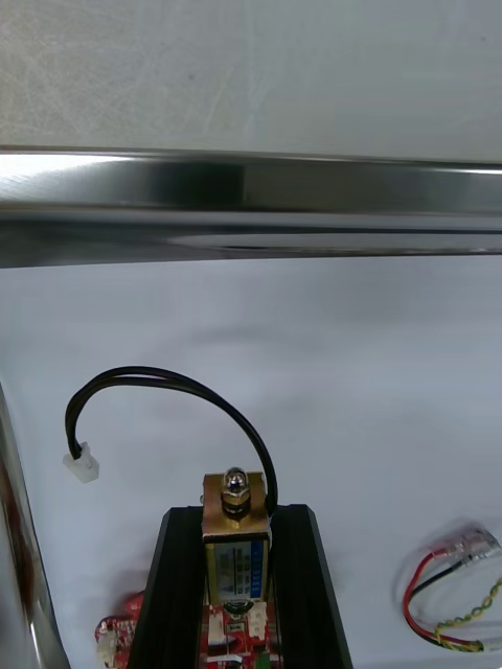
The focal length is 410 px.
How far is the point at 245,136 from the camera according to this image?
11.0 cm

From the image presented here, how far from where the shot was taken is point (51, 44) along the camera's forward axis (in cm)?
9.8

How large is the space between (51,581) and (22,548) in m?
0.022

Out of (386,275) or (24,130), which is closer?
(24,130)

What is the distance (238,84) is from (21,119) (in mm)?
56

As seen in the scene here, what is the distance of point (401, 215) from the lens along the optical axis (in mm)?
91

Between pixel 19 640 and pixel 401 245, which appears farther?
pixel 19 640

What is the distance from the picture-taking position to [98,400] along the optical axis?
12.9 centimetres

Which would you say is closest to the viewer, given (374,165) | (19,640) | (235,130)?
(374,165)

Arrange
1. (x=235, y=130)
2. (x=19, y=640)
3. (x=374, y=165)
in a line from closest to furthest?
(x=374, y=165) → (x=235, y=130) → (x=19, y=640)

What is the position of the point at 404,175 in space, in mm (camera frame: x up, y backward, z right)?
(32, -88, 35)

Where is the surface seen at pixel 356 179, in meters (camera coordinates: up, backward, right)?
(0.031, -0.087, 0.025)

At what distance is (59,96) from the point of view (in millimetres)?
102

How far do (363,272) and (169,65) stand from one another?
3.06 inches

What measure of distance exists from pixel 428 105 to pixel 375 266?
0.152 ft

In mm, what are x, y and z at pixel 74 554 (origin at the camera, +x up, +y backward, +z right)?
(-85, -149, -61)

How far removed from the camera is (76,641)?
0.165 meters

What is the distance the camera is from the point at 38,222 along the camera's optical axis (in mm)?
90

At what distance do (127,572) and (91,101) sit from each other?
0.160 meters

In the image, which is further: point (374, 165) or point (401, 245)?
point (401, 245)

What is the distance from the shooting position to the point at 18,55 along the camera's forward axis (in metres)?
0.098

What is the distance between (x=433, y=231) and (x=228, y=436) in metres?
0.089

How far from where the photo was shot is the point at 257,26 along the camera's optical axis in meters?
0.102
